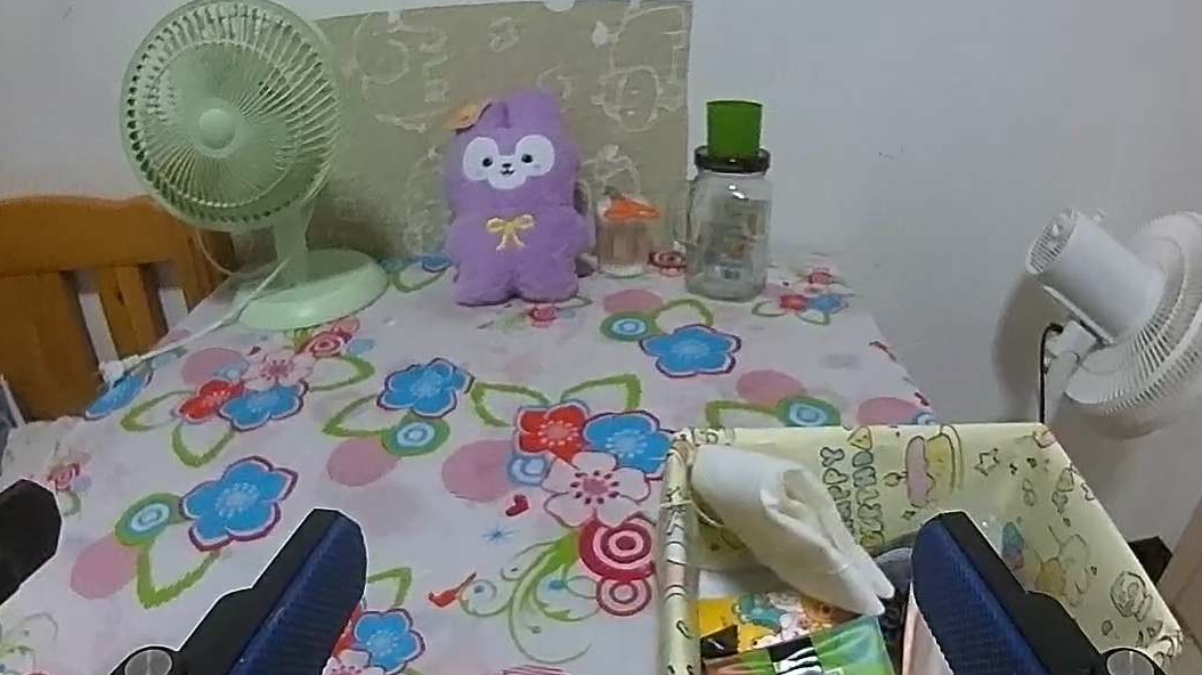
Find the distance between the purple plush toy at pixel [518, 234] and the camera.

66.0 cm

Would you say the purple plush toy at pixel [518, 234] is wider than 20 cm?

No

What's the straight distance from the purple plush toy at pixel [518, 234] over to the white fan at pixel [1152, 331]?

69.4 cm

